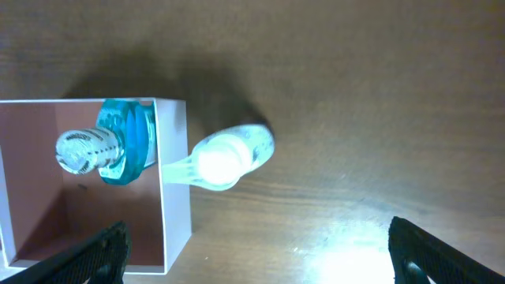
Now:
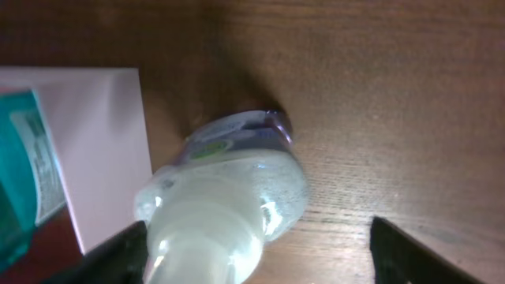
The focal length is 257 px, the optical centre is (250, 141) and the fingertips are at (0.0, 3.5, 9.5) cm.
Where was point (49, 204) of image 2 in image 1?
[150, 158]
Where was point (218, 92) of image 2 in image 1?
[230, 113]
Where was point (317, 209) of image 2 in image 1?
[294, 188]
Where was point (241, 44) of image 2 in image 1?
[243, 87]
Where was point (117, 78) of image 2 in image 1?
[178, 104]
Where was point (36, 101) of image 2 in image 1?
[154, 107]
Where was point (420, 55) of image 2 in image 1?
[342, 90]
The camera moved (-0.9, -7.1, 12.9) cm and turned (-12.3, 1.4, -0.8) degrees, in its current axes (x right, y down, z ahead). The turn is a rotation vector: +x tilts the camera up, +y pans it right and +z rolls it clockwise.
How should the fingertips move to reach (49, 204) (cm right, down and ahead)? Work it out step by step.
In image 1: (150, 158)
Lens distortion: small
With the camera's turn undone = (150, 158) rotated by (12.3, -1.4, 0.8) degrees = (142, 101)
Shift in y = 101 - 204 = -103 px
Pixels from centre = 101 - 141 = -40 px
Depth = (focal length * move down - pixels from centre * move ahead) / shift = (257 * (-7.1) - (-40) * 12.9) / (-103) = (-1824.7 - (-516)) / (-103) = -1308.7 / (-103) = 12.7 cm
Right of the camera: about -10.1 cm
Down from the camera: about 3.2 cm
From the fingertips = (right, down, depth) - fingertips = (-10.1, 3.2, 12.7) - (0.0, 3.5, 9.5) = (-10.1, -0.3, 3.2) cm
Would closing now pinch that exact spot? no
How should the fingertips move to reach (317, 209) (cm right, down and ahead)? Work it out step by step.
In image 1: (294, 188)
Lens distortion: small
With the camera's turn undone = (294, 188) rotated by (12.3, -1.4, 0.8) degrees = (287, 133)
Shift in y = 133 - 209 = -76 px
Pixels from centre = 133 - 141 = -8 px
Depth = (focal length * move down - pixels from centre * move ahead) / shift = (257 * (-7.1) - (-8) * 12.9) / (-76) = (-1824.7 - (-103.2)) / (-76) = -1721.5 / (-76) = 22.7 cm
Right of the camera = (x - centre x) * depth / focal length = (317 - 250) * 22.7 / 257 = 5.9 cm
Down from the camera = (y - centre y) * depth / focal length = (209 - 141) * 22.7 / 257 = 6.0 cm
From the fingertips = (right, down, depth) - fingertips = (5.9, 6.0, 22.7) - (0.0, 3.5, 9.5) = (5.9, 2.5, 13.2) cm
Would closing now pinch that exact spot? no
